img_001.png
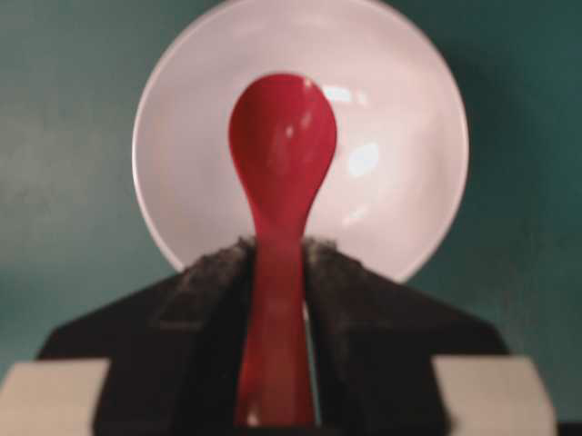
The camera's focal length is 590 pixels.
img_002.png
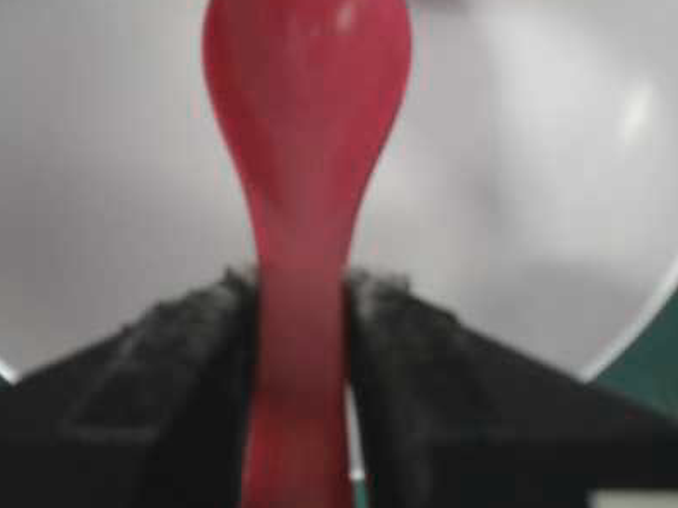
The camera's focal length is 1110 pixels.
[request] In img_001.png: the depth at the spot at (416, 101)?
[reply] 0.295 meters.
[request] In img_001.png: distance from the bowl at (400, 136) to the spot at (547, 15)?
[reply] 0.109 meters.
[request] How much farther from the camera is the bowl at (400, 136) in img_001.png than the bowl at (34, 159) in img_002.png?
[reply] 0.086 meters.
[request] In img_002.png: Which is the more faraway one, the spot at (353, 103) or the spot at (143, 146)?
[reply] The spot at (143, 146).
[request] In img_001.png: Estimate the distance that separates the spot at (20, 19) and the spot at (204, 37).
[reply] 0.154 meters.
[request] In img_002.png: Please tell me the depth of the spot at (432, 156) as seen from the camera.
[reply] 0.226 meters.
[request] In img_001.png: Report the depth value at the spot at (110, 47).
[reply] 0.362 meters.
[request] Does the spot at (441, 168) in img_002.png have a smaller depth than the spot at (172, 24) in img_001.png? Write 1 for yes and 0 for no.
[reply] 1
